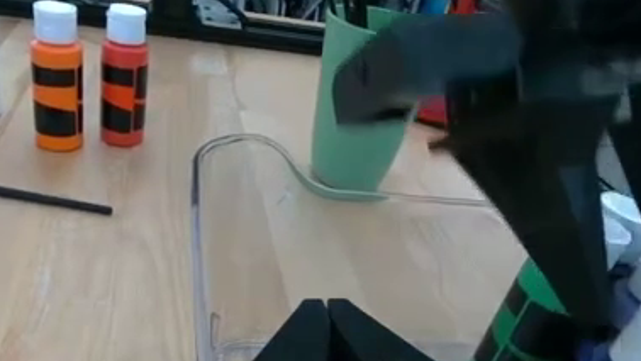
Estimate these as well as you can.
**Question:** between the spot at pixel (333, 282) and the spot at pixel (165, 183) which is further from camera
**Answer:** spot at pixel (165, 183)

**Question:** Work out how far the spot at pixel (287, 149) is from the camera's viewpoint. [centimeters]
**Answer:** 47.1

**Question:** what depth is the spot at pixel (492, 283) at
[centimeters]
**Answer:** 36.4

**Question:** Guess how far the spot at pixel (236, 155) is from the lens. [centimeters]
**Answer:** 44.2

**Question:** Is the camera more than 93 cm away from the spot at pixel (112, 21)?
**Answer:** No

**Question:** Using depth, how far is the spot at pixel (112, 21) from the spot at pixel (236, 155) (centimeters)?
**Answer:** 13.4

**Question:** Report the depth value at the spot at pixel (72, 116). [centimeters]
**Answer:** 37.9

